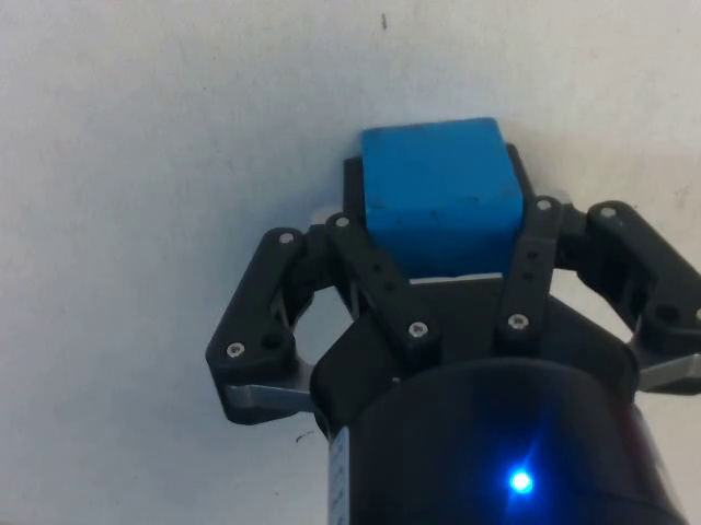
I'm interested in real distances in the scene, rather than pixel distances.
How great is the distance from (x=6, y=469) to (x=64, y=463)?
1.60 inches

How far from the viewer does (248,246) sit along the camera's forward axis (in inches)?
11.37

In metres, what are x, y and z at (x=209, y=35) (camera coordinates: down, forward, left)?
(-0.080, 0.225, 0.048)

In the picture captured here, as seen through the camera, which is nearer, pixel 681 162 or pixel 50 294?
pixel 681 162

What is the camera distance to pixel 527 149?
0.251 m

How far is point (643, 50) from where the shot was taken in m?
0.223

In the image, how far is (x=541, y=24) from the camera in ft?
0.717

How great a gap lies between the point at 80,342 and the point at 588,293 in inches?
9.74

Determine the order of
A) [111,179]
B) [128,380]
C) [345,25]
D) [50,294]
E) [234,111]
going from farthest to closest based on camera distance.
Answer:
[128,380], [50,294], [111,179], [234,111], [345,25]

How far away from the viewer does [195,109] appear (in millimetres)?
244

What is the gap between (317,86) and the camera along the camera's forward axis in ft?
0.774

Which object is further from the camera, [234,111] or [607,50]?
[234,111]

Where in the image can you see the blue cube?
(440, 186)

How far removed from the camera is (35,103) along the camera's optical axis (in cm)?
24.4

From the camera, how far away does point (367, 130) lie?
0.796 feet

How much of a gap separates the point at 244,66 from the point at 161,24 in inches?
1.16

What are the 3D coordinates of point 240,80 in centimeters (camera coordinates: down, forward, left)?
(-6.8, 23.5, 3.9)

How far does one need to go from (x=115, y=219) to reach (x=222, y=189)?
0.164 ft
